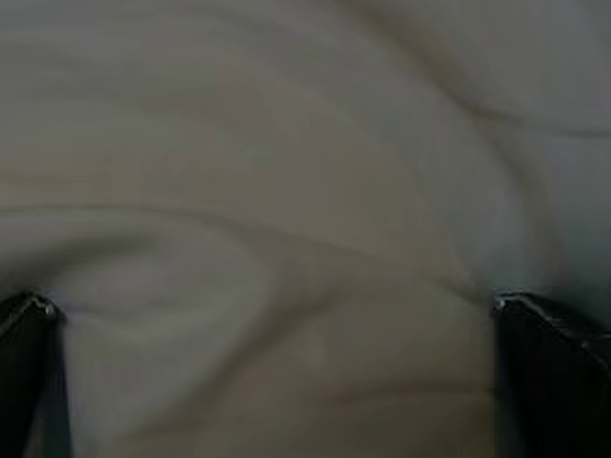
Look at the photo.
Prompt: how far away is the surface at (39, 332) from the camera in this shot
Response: 9.5 cm.

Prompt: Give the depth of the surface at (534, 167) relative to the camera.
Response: 11.3 cm.

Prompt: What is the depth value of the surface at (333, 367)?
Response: 9.9 cm.

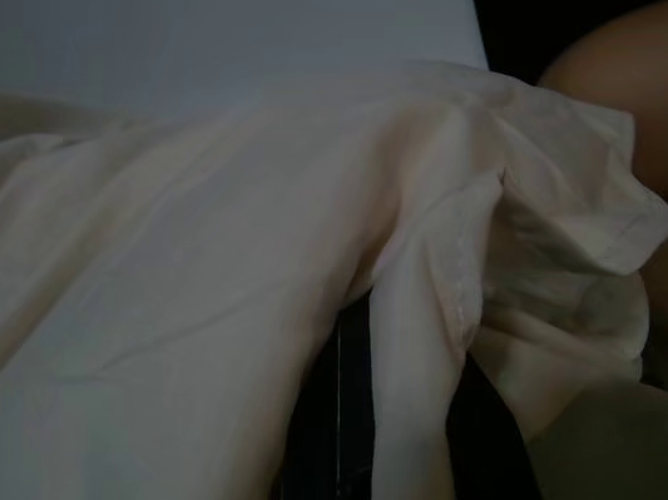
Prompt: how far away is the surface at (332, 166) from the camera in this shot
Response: 9.5 cm.

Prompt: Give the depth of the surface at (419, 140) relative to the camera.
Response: 10.3 cm.

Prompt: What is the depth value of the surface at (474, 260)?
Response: 7.6 cm.

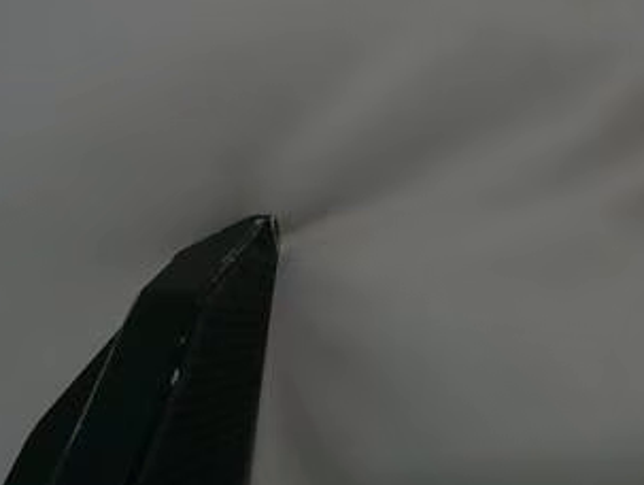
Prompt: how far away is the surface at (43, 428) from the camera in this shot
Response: 7.9 cm.

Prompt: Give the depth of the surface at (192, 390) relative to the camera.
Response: 8.4 cm.

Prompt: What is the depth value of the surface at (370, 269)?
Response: 10.0 cm.

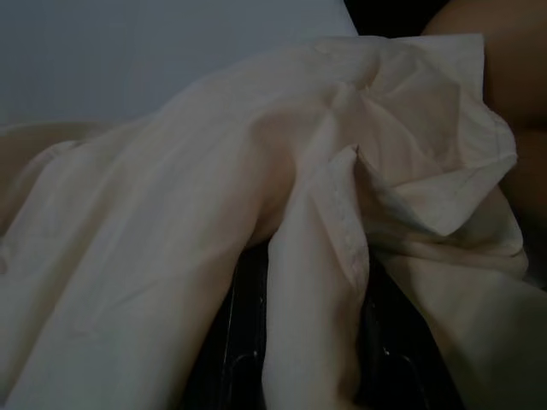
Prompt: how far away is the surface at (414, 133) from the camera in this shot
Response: 12.4 cm.

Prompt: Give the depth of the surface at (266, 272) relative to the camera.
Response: 7.0 cm.

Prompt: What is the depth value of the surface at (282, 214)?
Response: 8.5 cm.

